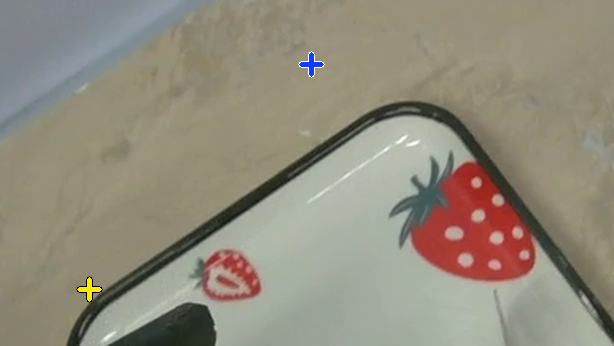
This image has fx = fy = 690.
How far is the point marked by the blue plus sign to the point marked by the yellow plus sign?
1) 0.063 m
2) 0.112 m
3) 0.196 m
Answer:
3
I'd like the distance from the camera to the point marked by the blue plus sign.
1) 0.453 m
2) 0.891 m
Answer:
1
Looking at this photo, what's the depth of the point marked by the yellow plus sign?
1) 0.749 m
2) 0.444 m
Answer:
2
